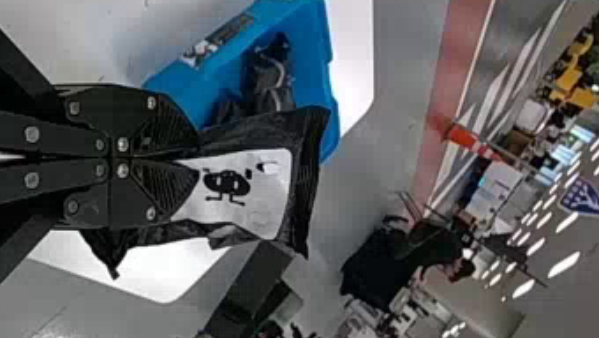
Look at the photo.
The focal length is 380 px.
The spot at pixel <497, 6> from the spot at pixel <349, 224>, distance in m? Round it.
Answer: 2.7 metres
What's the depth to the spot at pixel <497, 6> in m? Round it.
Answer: 3.6 metres
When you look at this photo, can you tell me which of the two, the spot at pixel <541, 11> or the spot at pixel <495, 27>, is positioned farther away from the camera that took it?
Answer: The spot at pixel <541, 11>
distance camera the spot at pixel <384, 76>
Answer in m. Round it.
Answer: 2.7 metres
